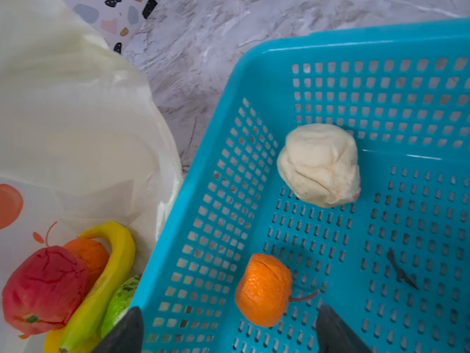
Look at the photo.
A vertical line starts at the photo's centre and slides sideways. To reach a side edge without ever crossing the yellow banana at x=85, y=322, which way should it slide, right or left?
Right
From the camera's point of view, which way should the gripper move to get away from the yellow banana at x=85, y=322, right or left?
Right
